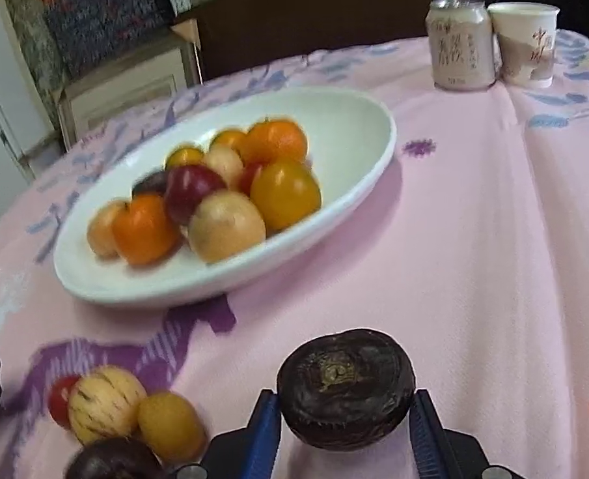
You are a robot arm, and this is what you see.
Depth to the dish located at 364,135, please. 272 millimetres
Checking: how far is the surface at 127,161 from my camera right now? 352 millimetres
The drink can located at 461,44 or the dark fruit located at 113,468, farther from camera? the drink can
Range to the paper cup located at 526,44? 305 millimetres
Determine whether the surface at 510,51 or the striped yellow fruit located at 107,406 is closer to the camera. the striped yellow fruit located at 107,406
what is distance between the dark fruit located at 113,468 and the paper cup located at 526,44 436 millimetres
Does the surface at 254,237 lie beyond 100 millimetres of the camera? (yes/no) yes
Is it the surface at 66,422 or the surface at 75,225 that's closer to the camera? the surface at 66,422
